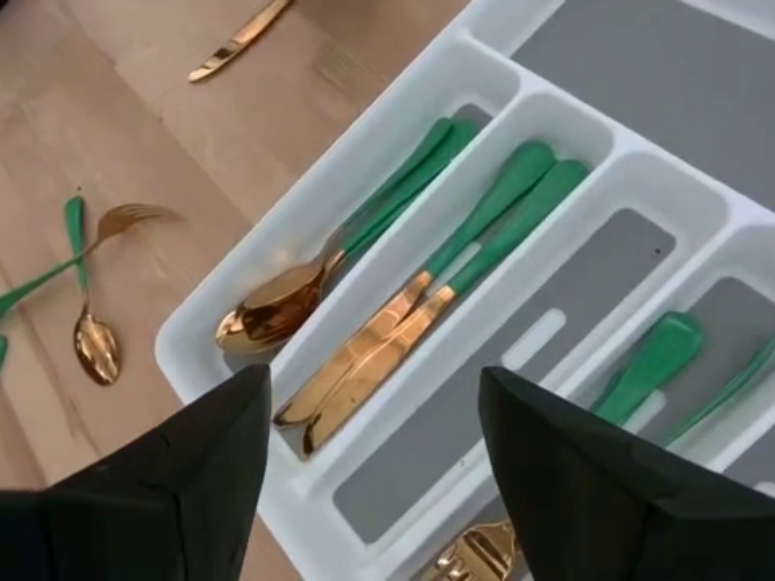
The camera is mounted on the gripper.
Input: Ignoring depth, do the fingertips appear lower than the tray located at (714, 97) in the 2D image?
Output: Yes.
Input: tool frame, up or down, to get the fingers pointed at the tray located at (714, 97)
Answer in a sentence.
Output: In the end effector's frame, the vertical direction toward the tray located at (714, 97) is up.
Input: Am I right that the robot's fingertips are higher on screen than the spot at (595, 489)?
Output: Yes.
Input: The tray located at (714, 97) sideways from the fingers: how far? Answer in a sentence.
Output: The lateral offset of the tray located at (714, 97) from the gripper fingertips is 20.0 cm to the right.
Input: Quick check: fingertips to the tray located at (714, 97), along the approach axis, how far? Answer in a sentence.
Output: In the pointing direction, the distance still to close between the jaws and the tray located at (714, 97) is 20.7 cm.
